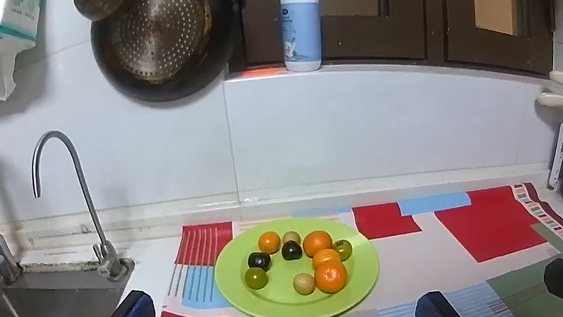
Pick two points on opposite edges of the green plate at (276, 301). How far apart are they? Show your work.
True size ~ 21.5 cm
Edges: (214, 270), (378, 270)
Size in the image = 378 - 214 = 164 px
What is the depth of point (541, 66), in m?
0.521
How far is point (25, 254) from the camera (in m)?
0.500
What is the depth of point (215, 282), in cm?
41.5
